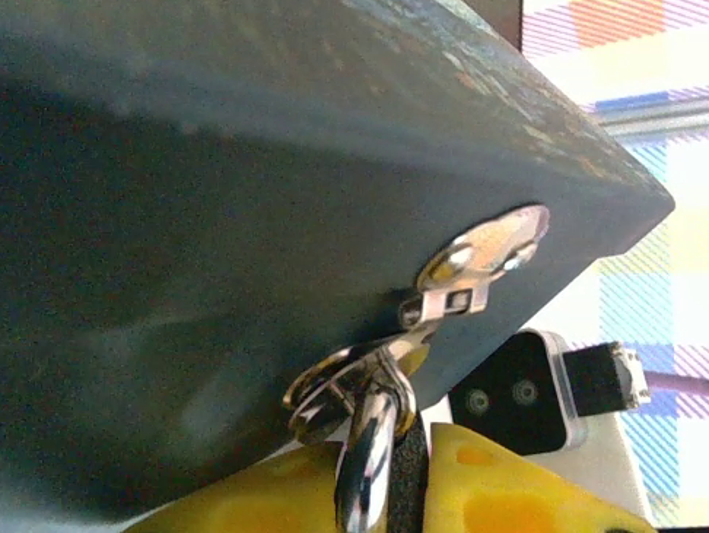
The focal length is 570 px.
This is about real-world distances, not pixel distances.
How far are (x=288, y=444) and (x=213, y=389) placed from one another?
0.034 m

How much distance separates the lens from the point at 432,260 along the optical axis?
2.70 inches

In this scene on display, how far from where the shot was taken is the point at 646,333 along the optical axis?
707mm

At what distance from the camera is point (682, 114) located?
0.721 metres

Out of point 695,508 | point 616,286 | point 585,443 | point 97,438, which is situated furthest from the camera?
point 616,286

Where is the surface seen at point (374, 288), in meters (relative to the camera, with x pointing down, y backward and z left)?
(0.003, -0.068, -0.002)

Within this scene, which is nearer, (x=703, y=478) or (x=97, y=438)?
(x=97, y=438)

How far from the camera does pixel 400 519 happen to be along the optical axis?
0.069 m

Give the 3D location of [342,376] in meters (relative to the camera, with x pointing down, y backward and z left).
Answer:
(0.015, -0.079, 0.002)

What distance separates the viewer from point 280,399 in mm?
79

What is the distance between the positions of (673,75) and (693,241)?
20.8 cm

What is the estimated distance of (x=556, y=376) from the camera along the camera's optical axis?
19.1 centimetres

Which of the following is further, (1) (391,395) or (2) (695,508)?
(2) (695,508)

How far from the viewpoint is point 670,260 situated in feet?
2.343

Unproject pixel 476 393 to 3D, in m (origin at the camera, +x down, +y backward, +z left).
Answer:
(0.045, -0.204, -0.044)

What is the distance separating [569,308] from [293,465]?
0.743m

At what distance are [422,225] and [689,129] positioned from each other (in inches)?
31.92

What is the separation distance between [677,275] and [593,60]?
11.32 inches

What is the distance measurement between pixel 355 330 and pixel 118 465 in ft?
0.107

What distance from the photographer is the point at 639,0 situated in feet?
1.810

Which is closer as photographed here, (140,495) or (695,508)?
(140,495)

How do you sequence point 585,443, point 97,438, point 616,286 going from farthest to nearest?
point 616,286, point 585,443, point 97,438

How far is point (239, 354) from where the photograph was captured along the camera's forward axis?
0.207 feet
